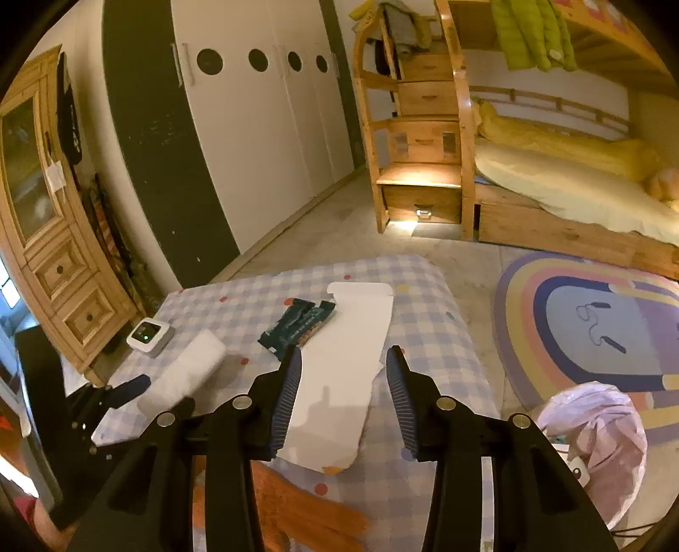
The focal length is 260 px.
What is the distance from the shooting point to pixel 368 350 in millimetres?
241

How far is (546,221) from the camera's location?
0.855 m

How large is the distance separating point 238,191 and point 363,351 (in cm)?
123.0

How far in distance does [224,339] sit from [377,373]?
186 mm

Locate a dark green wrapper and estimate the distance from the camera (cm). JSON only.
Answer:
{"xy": [301, 325], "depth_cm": 26.0}

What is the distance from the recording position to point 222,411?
0.070 meters

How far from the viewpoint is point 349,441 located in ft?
0.569

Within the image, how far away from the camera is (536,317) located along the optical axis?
27.42 inches

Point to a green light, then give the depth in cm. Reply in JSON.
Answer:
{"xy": [146, 337], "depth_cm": 29.1}

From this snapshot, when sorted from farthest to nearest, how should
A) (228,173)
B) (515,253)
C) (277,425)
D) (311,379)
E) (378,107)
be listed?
(378,107), (228,173), (515,253), (311,379), (277,425)

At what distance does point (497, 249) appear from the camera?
1.027m

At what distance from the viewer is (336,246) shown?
51.59 inches

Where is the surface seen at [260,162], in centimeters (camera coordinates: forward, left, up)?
(127.3, 45.5, 69.9)

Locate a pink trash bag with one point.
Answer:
(603, 442)

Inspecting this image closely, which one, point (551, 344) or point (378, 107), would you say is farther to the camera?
point (378, 107)

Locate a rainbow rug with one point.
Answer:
[594,323]

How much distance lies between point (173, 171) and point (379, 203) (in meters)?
0.973

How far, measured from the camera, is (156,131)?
2.294 feet

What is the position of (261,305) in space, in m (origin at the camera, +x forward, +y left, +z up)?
(0.328, 0.106, -0.022)

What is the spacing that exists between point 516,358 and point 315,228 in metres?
1.257

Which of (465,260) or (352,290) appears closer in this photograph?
(352,290)
